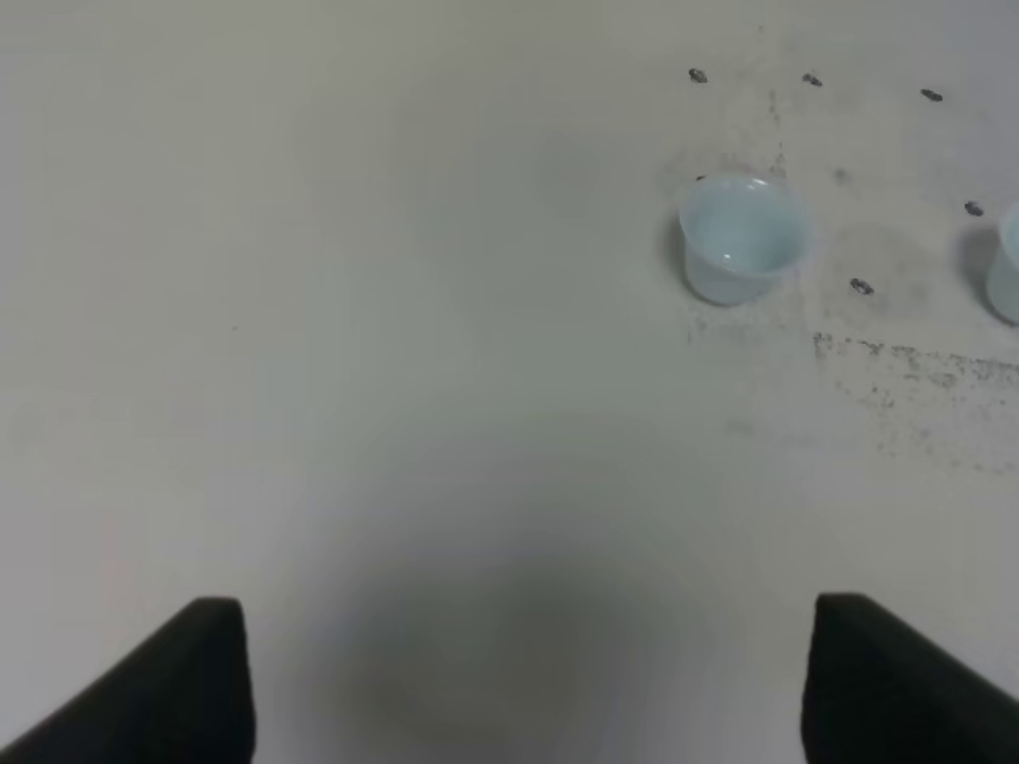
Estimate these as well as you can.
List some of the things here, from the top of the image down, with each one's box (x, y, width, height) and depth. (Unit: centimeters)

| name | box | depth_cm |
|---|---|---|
| light blue cup | [680, 175, 129, 131] | 46.6 |
| light blue cup | [986, 204, 33, 119] | 46.4 |

